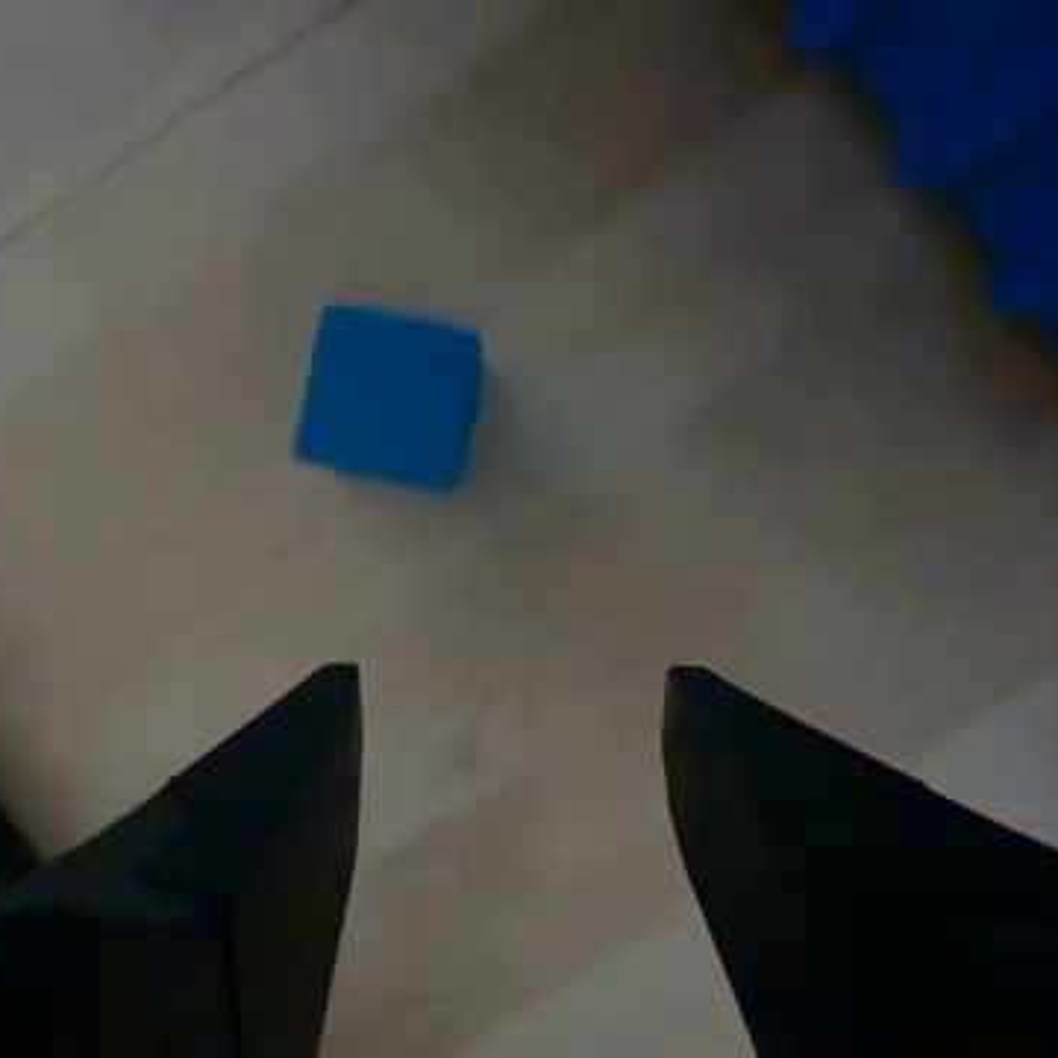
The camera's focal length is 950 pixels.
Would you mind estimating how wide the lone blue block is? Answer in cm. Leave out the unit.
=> 3.0
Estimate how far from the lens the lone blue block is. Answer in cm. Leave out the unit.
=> 16.2
